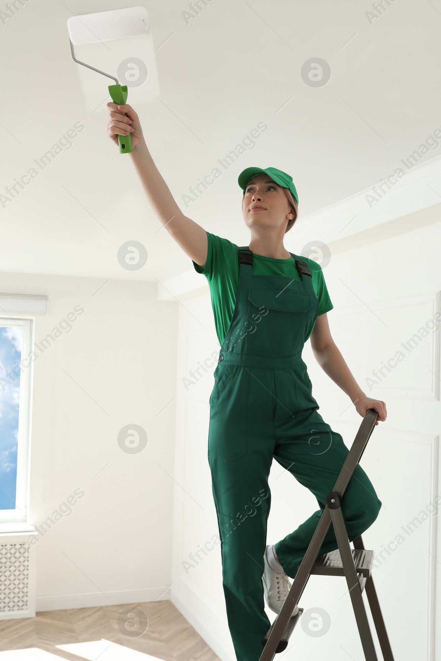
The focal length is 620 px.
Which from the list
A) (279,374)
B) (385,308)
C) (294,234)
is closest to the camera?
(279,374)

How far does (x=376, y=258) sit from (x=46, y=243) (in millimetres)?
2136

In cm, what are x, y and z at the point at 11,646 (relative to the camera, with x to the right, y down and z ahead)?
(-149, 226, 435)

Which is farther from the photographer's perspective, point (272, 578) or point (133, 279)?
point (133, 279)

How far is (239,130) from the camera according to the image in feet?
6.61

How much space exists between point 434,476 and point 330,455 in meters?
1.02

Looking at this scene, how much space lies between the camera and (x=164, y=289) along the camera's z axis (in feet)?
17.5

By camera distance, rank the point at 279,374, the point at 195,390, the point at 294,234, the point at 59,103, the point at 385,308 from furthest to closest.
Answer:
1. the point at 195,390
2. the point at 294,234
3. the point at 385,308
4. the point at 59,103
5. the point at 279,374

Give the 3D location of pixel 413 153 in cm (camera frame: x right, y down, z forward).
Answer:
(65, -59, 209)

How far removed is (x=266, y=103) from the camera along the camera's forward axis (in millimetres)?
1801

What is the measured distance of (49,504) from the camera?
204 inches

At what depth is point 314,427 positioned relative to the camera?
1470mm

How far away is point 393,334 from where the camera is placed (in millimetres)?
2605

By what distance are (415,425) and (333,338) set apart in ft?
2.42

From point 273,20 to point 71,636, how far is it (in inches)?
178

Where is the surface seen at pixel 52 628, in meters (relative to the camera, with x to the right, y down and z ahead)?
(-1.29, 2.30, 4.70)

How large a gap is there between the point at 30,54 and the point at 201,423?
3.64m

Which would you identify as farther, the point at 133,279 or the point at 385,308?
the point at 133,279

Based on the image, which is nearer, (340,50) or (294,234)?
(340,50)

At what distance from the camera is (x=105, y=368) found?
5.33 meters

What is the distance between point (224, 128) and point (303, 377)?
3.04 ft

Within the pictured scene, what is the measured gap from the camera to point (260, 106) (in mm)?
1824

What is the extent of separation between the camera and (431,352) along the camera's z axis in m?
2.36
